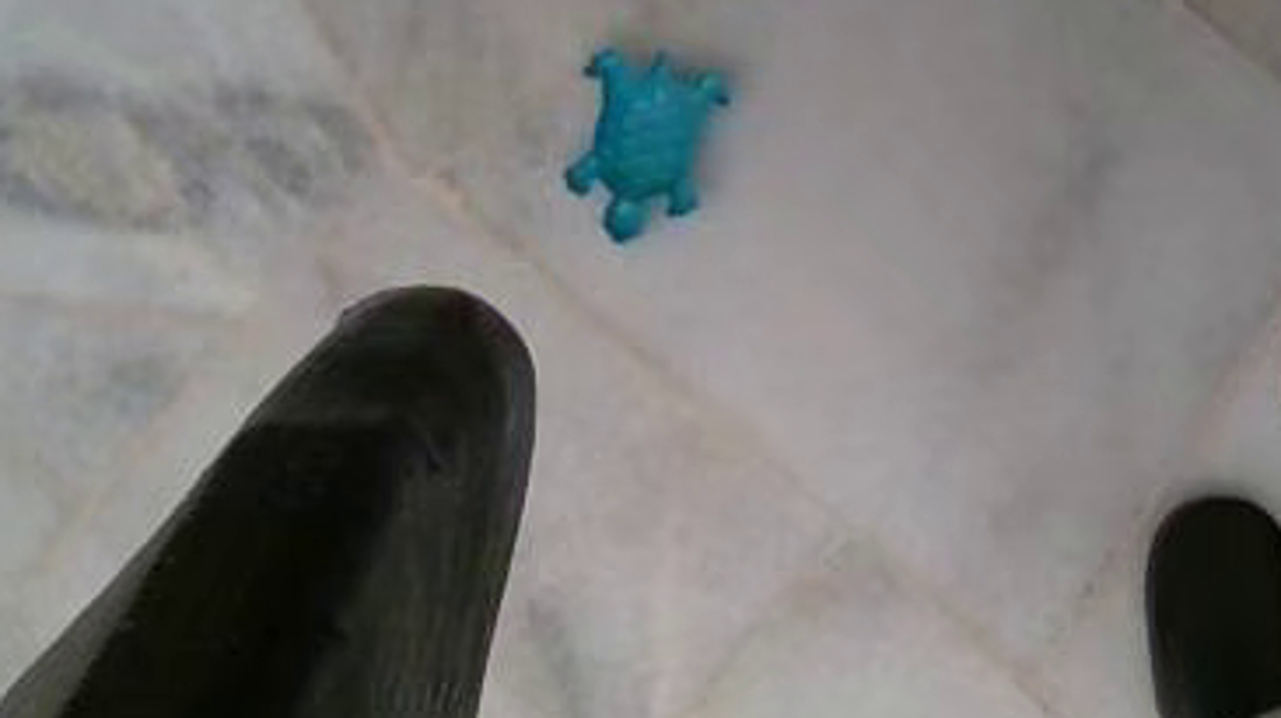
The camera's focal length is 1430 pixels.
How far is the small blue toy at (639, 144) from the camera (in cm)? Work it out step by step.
True size ≈ 9.0 cm
Opposite edges: (612, 237), (665, 59)
Apparent size = √((665 − 612)² + (237 − 59)²) = 186 px
Distance from the camera = focal length × true size ÷ apparent size = 1430 × 9.0 ÷ 186 = 69.2 cm
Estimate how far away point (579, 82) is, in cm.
70.3
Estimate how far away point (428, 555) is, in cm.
7.6
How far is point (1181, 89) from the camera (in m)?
0.67
